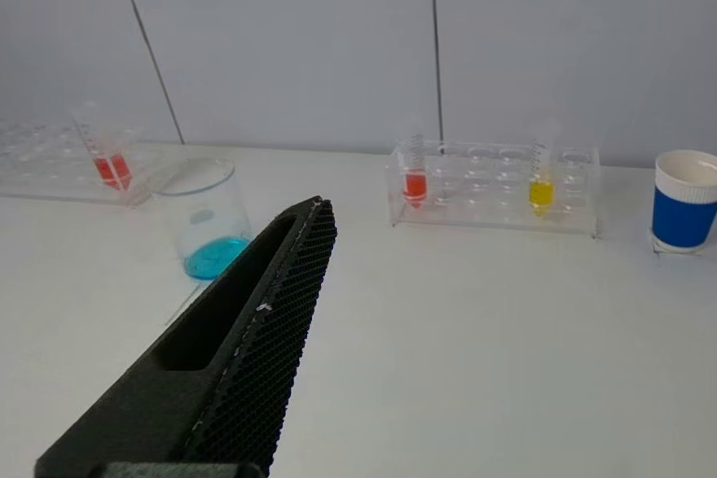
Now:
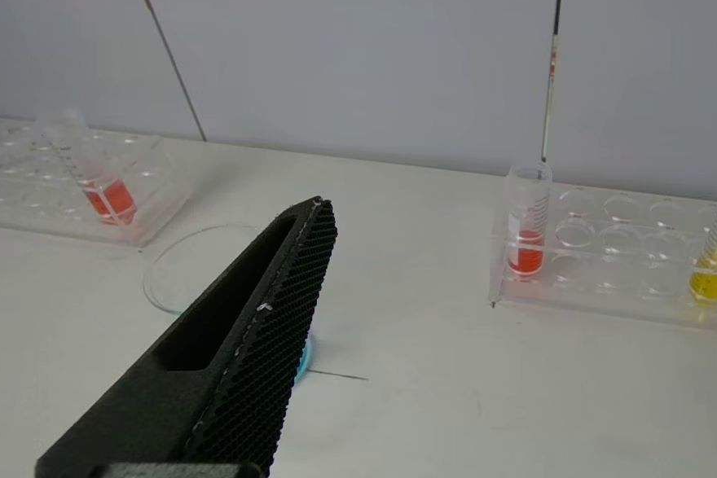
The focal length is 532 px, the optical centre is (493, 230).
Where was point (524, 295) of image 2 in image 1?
[416, 218]
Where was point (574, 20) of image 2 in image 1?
[447, 33]
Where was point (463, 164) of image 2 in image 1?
[382, 148]
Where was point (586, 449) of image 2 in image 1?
[446, 293]
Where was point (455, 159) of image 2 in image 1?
[376, 144]
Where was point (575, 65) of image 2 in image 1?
[453, 65]
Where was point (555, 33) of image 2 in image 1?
[435, 43]
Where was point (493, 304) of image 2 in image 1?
[394, 225]
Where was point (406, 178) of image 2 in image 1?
[338, 158]
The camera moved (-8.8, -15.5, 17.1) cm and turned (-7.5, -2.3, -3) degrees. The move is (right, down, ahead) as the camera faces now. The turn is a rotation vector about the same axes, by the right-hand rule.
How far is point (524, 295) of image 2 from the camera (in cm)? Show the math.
In image 1: (416, 218)
Lens distortion: small
Corrected for the turn = (416, 218) rotated by (7.5, 2.3, 3) degrees = (439, 144)
Parallax in y = 144 - 295 = -151 px
Pixels from centre = 144 - 230 = -86 px
Depth = (focal length × move down - pixels from centre × move ahead) / parallax = (532 × (-15.5) - (-86) × 17.1) / (-151) = (-8246 - (-1470.6)) / (-151) = -6775.4 / (-151) = 44.9 cm
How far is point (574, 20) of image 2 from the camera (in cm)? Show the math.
In image 1: (447, 33)
Lens distortion: small
Corrected for the turn = (447, 33) rotated by (7.5, 2.3, 3) degrees = (479, -52)
Parallax in x = 479 - 574 = -95 px
Pixels from centre = 479 - 493 = -14 px
Depth = (focal length × move right - pixels from centre × move ahead) / parallax = (532 × (-8.8) - (-14) × 17.1) / (-95) = (-4681.6 - (-239.4)) / (-95) = -4442.2 / (-95) = 46.8 cm
